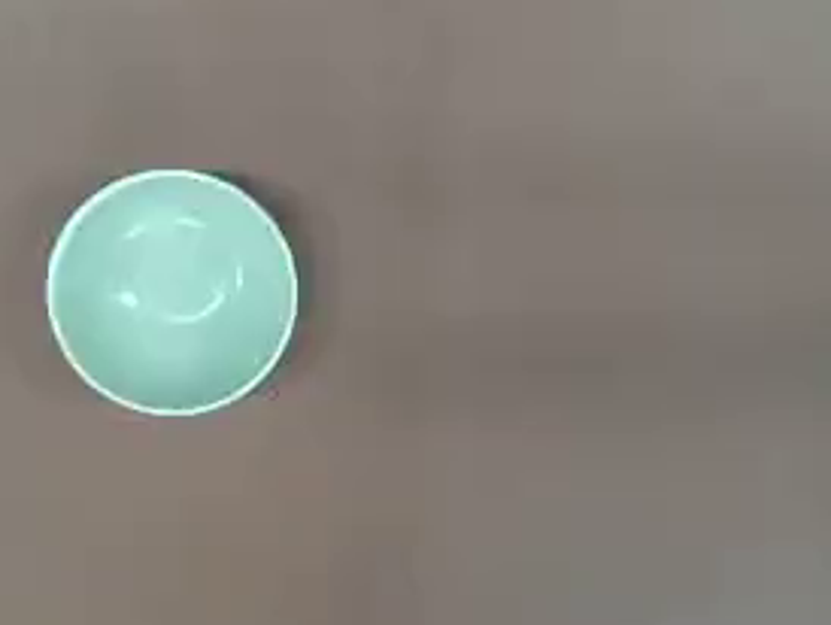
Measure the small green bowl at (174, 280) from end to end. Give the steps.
Real size ≈ 12.3 cm
Opposite edges: (47, 292), (298, 292)
Size in pixels = 298 - 47 = 251 px
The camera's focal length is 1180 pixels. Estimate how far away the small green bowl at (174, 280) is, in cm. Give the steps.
Depth = focal length * real size / size in pixels = 1180 * 12.3 / 251 = 57.8 cm
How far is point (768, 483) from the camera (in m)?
0.655
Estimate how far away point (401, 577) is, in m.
0.657
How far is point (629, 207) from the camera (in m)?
0.621
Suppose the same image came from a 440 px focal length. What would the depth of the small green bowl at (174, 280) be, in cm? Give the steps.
Depth = focal length * real size / size in pixels = 440 * 12.3 / 251 = 21.6 cm
